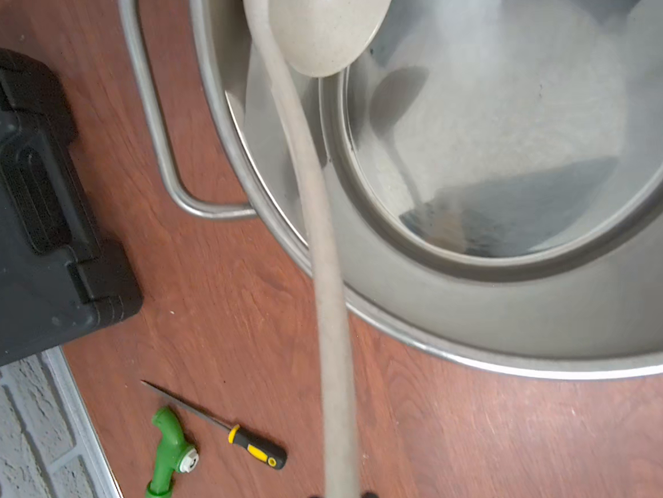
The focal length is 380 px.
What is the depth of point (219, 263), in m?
0.355
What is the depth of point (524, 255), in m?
0.281
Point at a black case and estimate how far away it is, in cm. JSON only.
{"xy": [30, 283], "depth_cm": 33.1}
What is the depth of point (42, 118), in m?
0.326
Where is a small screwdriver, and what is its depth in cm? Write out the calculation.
Pixel: (262, 447)
Edge pixels: (142, 380), (285, 462)
Span in the image = sqrt((285 - 142)^2 + (462 - 380)^2) = 165 px
Actual span ≈ 17.1 cm
Depth = focal length * actual span / span in the image = 380 * 17.1 / 165 = 39.4 cm
